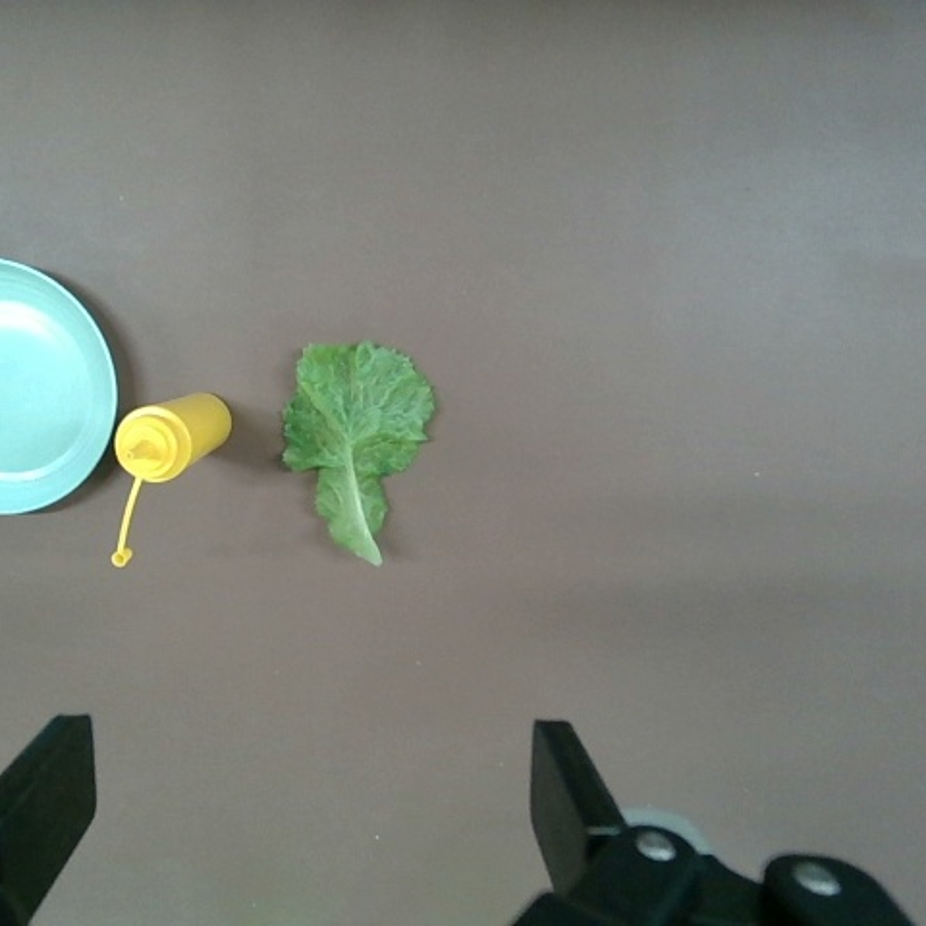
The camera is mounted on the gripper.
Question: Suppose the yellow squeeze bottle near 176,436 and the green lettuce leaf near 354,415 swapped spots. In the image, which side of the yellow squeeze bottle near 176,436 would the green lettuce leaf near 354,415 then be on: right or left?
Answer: Left.

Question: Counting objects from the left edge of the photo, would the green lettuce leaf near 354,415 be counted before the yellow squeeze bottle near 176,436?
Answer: No.

